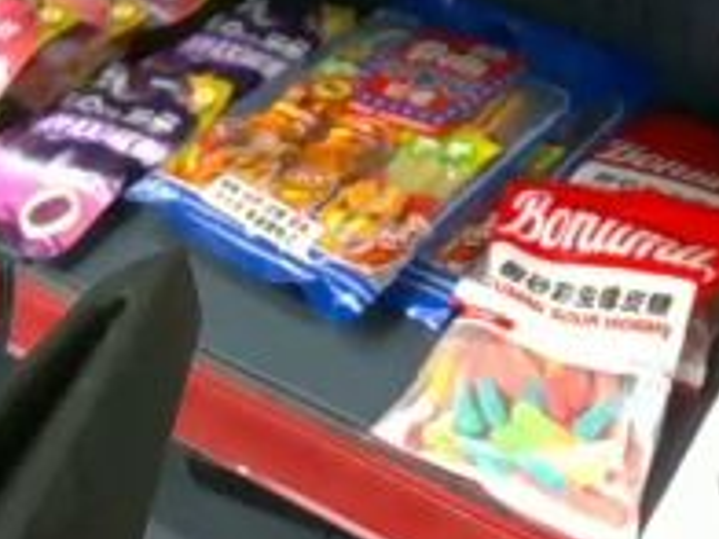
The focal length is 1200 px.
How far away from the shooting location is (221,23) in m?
0.795

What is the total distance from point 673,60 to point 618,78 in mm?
36

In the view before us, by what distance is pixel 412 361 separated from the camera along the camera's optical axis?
1.833 ft

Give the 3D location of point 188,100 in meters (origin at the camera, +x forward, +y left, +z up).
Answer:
(0.724, 0.092, 0.095)

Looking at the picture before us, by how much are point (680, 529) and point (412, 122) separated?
0.908ft

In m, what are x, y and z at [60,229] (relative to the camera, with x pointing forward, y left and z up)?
(0.654, 0.147, 0.019)

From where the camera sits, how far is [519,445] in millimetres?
499

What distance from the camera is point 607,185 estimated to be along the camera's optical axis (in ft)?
1.996

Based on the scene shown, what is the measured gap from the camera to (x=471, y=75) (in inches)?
26.36

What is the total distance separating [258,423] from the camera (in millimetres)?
564

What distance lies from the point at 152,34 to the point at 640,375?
17.42 inches

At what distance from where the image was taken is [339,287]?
566 mm

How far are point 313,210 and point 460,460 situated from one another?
15.7cm

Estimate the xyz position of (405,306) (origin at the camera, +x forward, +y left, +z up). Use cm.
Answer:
(58.2, -2.5, -1.9)

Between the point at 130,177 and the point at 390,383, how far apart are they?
21.0cm

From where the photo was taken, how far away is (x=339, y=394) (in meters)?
0.552

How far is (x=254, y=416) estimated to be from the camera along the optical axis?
0.564 m
